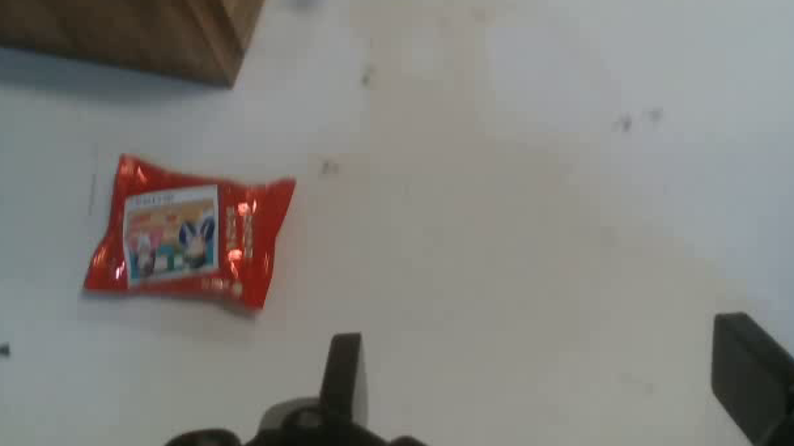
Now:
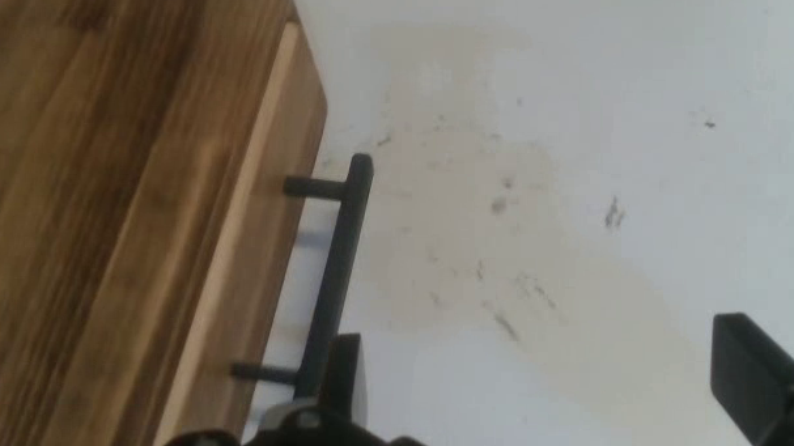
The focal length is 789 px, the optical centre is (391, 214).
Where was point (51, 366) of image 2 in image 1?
out of view
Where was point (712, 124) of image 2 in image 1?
out of view
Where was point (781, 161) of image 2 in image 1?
out of view
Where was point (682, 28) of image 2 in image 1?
out of view
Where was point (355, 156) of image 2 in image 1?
out of view
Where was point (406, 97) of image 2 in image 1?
out of view
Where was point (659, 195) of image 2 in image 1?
out of view
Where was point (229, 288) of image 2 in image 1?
out of view
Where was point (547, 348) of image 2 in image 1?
out of view
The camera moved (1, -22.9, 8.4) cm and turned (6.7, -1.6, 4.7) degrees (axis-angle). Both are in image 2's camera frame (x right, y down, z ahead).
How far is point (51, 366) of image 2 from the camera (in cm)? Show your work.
In image 1: out of view, so can't triangulate
Depth ≈ 40.6 cm
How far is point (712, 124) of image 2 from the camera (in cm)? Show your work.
In image 1: out of view, so can't triangulate
Depth ≈ 58.4 cm
